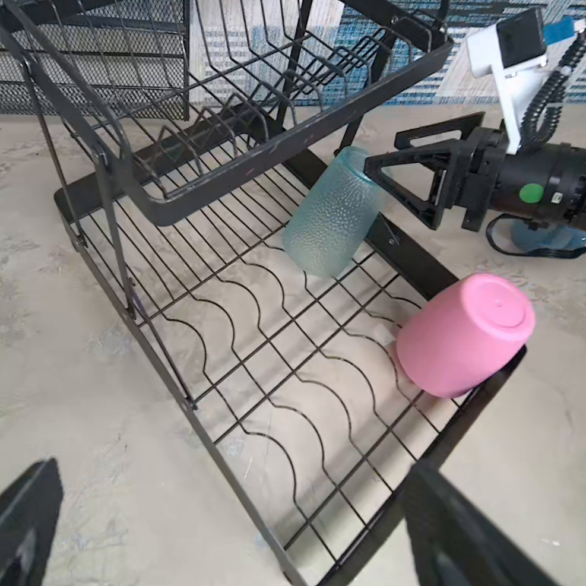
Q: In the horizontal range covered by the opaque pink cup and the grey-teal tumbler, is the opaque pink cup at the right or left end? Return JSON.
A: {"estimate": "right"}
Q: Does the right half of the photo contain less or more of the opaque pink cup than the left half? Return JSON.
A: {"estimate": "more"}
Q: Scanning the gripper left-to-right across the camera view, does it line up with the grey-teal tumbler before or after crossing where it is now? Return JSON.
A: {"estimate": "after"}
Q: Suppose the image is mirrored top-to-bottom; is the opaque pink cup then positioned lower in it than the grey-teal tumbler? Return JSON.
A: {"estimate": "no"}
Q: If the photo were rotated 90 degrees clockwise, which would be further left: the opaque pink cup or the grey-teal tumbler? Return JSON.
A: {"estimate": "the opaque pink cup"}
